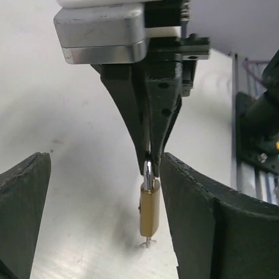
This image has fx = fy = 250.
[request] Tell me how far the end effector's fingertips are from the small brass padlock @ column 150, row 207. (in cm) Number only.
[reply] 9.2
[request] Tell me how far the end effector's fingertips are from the small silver key @ column 147, row 243. (in cm) Number only.
[reply] 15.0
